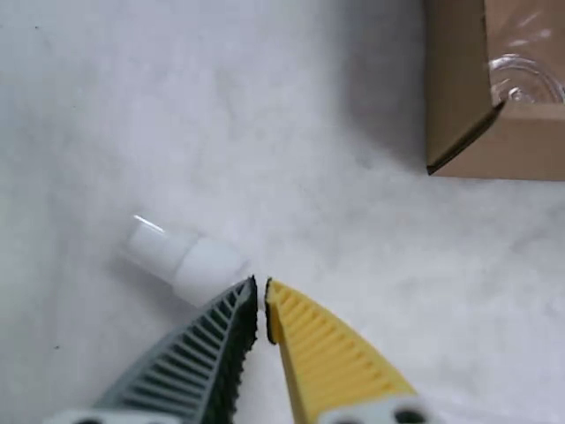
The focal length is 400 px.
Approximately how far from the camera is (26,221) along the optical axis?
160 millimetres

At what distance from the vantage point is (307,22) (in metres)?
0.174

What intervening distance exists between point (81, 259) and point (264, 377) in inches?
3.33

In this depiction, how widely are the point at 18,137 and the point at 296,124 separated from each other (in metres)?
0.116

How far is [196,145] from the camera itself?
0.540 ft

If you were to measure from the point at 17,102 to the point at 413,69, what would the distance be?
16.9cm

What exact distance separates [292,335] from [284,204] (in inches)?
2.72

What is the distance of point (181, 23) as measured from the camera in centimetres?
17.5

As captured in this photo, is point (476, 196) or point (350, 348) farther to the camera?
point (476, 196)

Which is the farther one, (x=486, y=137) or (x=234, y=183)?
(x=234, y=183)

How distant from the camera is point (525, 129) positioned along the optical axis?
10.8 cm

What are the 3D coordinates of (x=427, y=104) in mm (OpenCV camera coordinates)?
(59, -44, 163)

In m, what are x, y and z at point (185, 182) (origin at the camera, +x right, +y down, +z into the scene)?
(-0.040, -0.012, 0.162)

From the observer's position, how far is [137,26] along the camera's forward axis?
0.175 m

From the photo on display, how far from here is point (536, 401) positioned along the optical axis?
144 mm

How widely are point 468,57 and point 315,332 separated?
94 mm

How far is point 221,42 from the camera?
0.568ft

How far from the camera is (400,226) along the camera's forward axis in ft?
0.514

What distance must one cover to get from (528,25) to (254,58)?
0.114 meters

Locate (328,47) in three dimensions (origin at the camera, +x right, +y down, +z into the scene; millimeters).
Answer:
(19, -71, 172)
